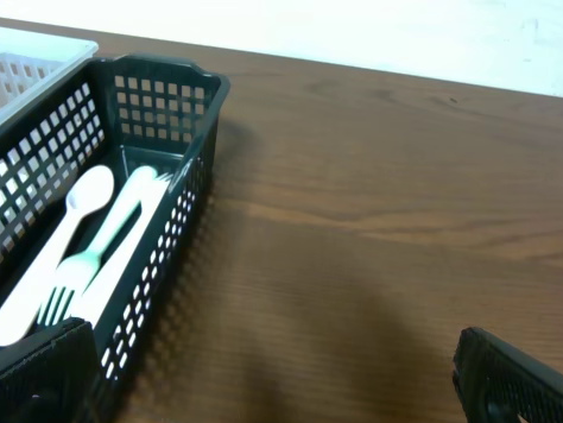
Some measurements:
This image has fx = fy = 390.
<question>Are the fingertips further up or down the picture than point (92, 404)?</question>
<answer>up</answer>
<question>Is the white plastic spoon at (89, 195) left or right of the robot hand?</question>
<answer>left</answer>
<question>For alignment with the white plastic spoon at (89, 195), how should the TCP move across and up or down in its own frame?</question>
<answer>left by 15.0cm, down by 4.6cm</answer>
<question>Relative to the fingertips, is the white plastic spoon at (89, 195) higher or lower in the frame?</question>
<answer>higher</answer>
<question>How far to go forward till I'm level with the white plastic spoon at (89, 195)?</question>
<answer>21.7cm</answer>
